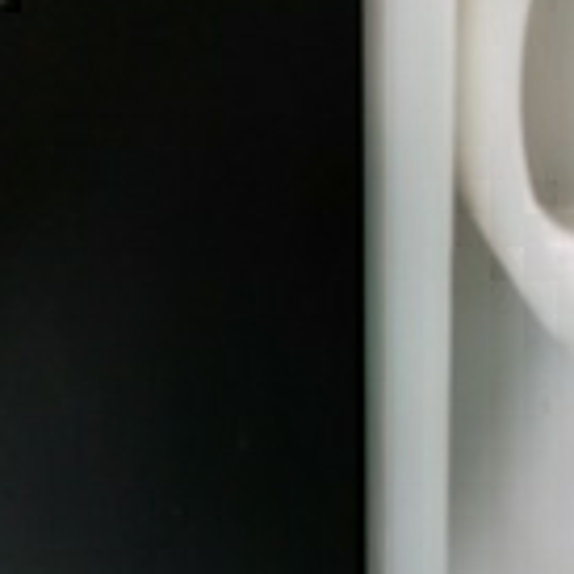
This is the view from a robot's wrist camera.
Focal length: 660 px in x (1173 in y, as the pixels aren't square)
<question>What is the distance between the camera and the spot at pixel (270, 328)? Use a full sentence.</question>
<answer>Along the camera's viewing axis, the spot at pixel (270, 328) is 10.9 centimetres out.</answer>
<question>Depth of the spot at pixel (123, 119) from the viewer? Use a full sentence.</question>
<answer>Seen from the camera, the spot at pixel (123, 119) lies at a depth of 10.1 centimetres.</answer>
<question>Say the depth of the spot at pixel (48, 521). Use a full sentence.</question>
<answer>Relative to the camera, the spot at pixel (48, 521) sits at a depth of 10.7 centimetres.</answer>
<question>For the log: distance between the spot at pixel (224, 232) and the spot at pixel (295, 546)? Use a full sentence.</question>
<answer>From the spot at pixel (224, 232) to the spot at pixel (295, 546) it is 3.4 centimetres.</answer>
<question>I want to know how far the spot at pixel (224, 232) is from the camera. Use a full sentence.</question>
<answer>From where the picture was taken, the spot at pixel (224, 232) is about 10.6 centimetres away.</answer>
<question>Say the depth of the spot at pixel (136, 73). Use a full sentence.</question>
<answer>The distance from the camera to the spot at pixel (136, 73) is 10.0 centimetres.</answer>
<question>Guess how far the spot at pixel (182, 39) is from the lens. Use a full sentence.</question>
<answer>The spot at pixel (182, 39) has a depth from the camera of 10.1 centimetres.</answer>
